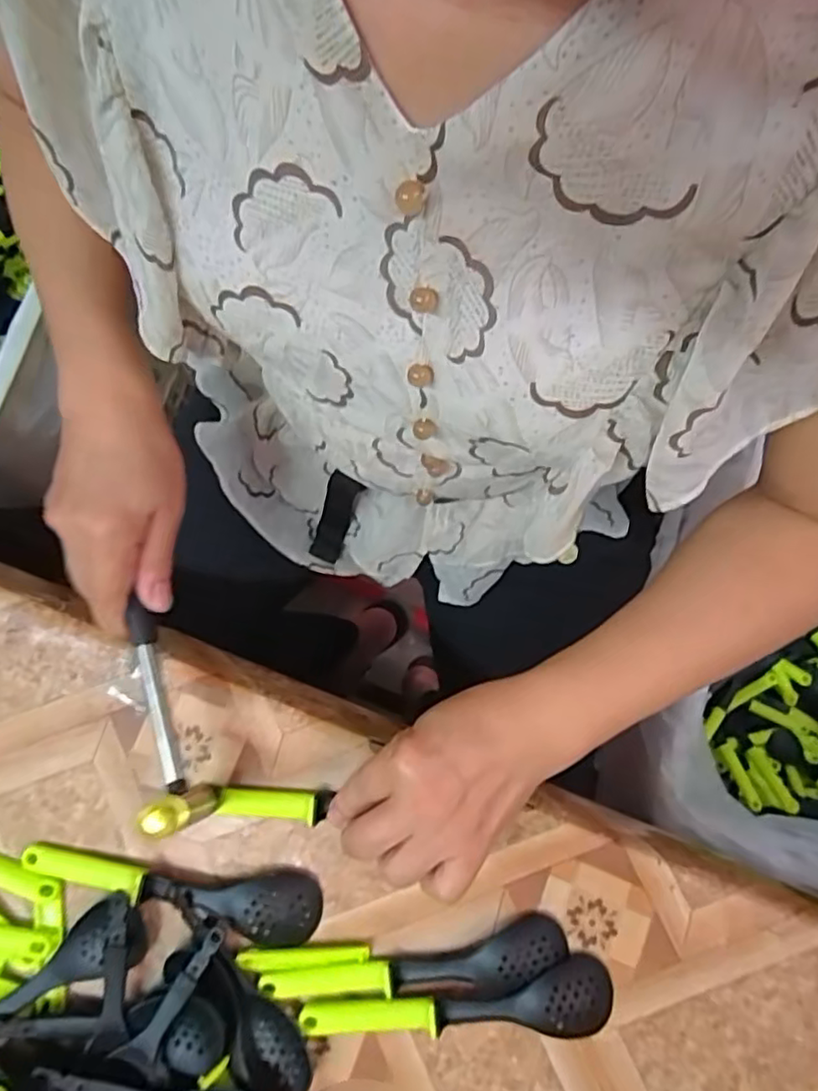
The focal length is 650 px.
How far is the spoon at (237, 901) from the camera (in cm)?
37.2
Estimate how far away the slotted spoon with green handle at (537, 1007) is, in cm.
36.0
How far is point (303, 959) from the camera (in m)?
0.37
